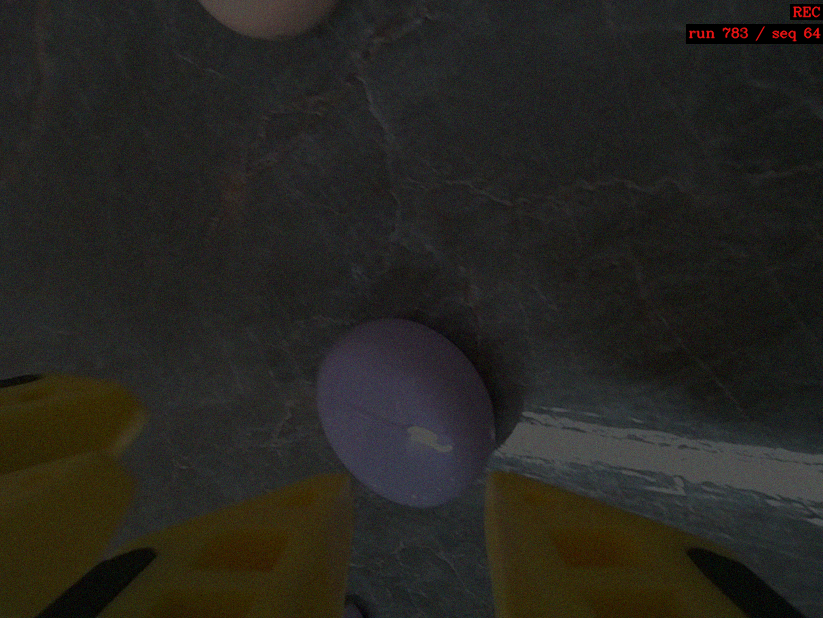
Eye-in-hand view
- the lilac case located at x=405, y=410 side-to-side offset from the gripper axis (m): 0.003 to the left
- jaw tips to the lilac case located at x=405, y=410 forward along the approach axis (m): 0.023
